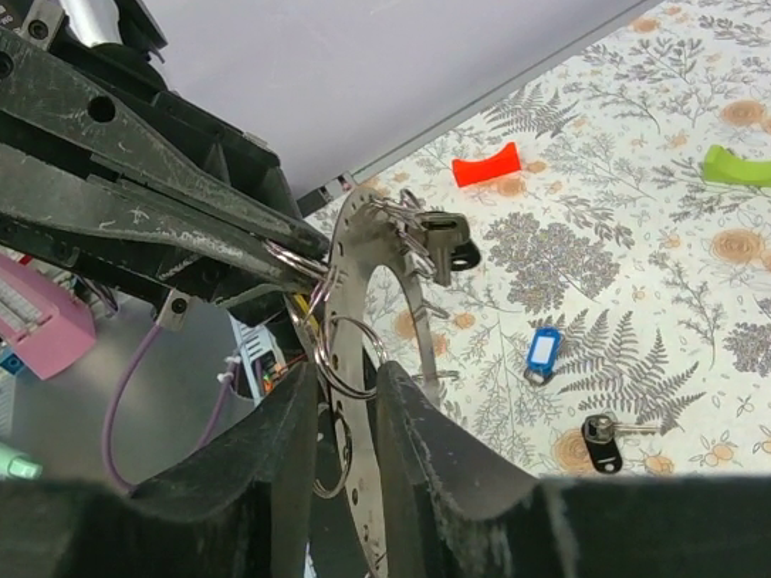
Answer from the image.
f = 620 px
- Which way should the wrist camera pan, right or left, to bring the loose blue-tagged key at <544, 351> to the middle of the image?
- right
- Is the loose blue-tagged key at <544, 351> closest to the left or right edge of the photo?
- right
